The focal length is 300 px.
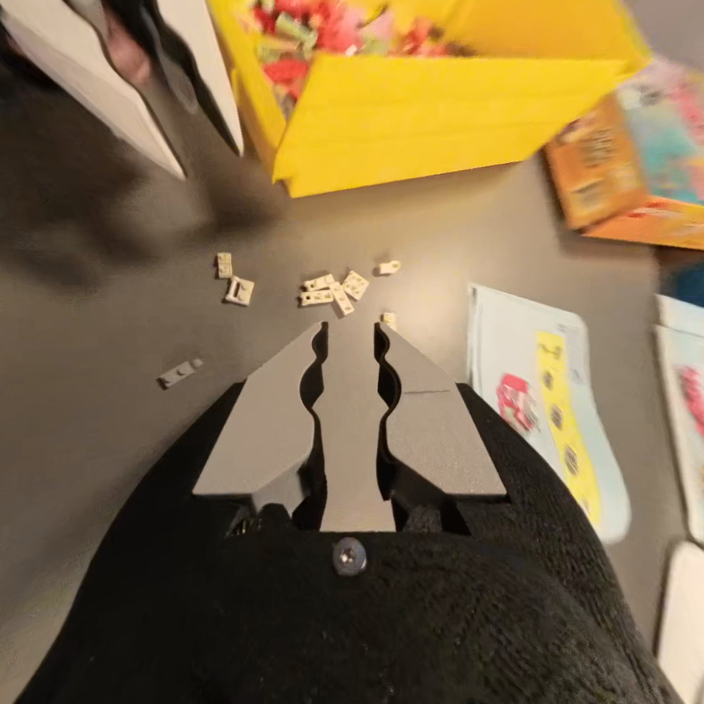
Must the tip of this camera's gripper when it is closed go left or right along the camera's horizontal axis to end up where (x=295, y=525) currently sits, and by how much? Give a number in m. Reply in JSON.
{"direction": "left", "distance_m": 0.033}

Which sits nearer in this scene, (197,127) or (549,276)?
(197,127)

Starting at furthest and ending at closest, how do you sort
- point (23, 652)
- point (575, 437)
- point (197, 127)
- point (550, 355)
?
point (550, 355), point (575, 437), point (197, 127), point (23, 652)

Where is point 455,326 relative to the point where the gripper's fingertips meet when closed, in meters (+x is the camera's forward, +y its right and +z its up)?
(0.087, 0.084, 0.007)

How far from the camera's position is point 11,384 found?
150 millimetres

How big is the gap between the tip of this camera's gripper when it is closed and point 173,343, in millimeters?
109

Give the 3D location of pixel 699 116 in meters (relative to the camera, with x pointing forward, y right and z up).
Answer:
(0.318, 0.374, 0.253)

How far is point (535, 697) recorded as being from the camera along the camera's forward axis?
0.037m

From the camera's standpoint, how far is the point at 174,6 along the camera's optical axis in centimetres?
11.8

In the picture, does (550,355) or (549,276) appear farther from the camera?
(549,276)

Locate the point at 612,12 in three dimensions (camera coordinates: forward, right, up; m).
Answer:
(0.231, 0.203, 0.265)

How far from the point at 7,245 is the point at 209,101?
142 mm

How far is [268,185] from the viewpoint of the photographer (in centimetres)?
21.9

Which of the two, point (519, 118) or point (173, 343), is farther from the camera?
point (519, 118)

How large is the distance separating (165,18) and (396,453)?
0.183 m

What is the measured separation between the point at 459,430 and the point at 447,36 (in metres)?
0.440

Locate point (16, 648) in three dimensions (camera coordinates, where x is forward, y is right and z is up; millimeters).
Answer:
(131, -149, -132)

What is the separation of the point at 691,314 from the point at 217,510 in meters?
0.495

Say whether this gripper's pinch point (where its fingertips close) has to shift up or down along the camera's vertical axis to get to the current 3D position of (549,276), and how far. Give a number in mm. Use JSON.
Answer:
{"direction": "up", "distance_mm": 60}

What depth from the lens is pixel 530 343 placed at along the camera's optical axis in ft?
0.848

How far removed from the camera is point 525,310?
0.871 ft

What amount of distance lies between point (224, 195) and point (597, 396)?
0.351 m

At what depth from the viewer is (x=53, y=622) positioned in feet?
0.447

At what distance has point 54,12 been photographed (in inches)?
4.10

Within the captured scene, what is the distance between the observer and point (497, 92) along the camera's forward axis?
0.630ft

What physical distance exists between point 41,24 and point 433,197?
0.245 m

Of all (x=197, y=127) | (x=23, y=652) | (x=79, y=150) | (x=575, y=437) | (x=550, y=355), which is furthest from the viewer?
(x=550, y=355)
